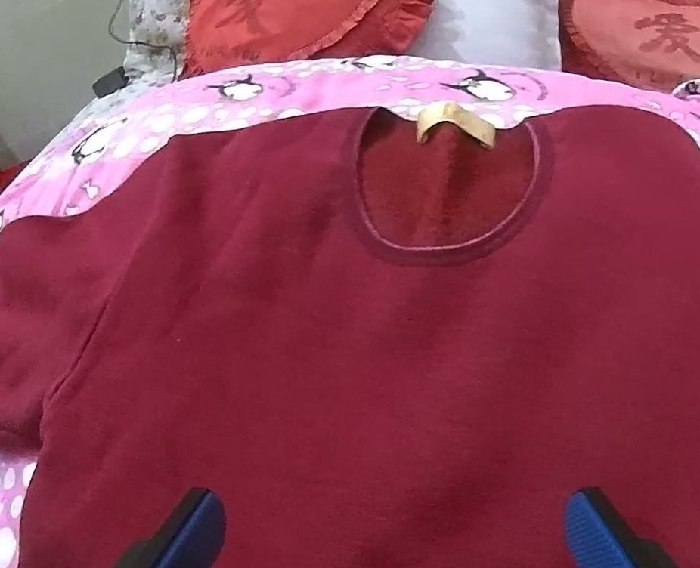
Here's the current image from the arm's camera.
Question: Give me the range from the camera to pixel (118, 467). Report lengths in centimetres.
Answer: Maybe 16.7cm.

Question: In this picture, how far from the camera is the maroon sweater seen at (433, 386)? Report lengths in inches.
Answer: Approximately 6.3in.

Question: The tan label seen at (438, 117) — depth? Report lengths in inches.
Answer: Its depth is about 8.6in.

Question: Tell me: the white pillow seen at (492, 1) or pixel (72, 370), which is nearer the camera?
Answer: Going with pixel (72, 370).

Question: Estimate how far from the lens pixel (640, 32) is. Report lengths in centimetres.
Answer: It's roughly 55.2cm from the lens.

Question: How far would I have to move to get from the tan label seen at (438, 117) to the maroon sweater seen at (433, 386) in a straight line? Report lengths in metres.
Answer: Around 0.135m, point to point.

